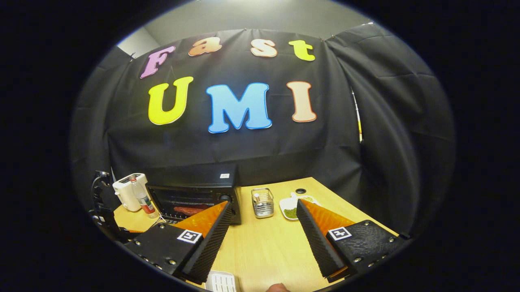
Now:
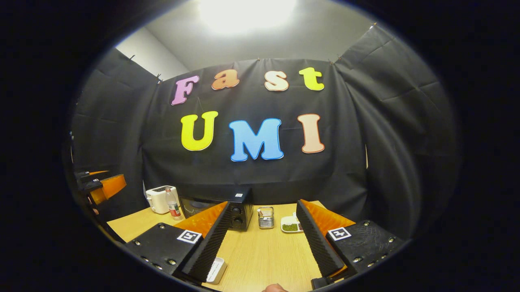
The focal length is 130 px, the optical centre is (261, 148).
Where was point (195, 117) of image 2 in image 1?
[165, 85]
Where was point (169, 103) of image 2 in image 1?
[138, 77]
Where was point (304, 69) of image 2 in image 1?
[294, 40]
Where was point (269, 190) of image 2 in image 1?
[257, 167]
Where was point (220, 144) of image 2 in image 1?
[195, 114]
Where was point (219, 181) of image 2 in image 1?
[195, 160]
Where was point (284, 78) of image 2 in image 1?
[272, 46]
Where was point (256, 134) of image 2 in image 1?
[239, 99]
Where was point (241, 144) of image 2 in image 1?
[221, 112]
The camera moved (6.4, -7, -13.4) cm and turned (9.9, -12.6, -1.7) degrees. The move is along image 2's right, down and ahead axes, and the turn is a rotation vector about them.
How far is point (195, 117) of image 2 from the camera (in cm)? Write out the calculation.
Same point in image 1: (165, 85)
Lens distortion: too large to triangulate
Estimated depth: about 84.6 cm
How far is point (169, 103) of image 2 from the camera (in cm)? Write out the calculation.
Same point in image 1: (138, 77)
Lens distortion: too large to triangulate
Estimated depth: about 87.1 cm
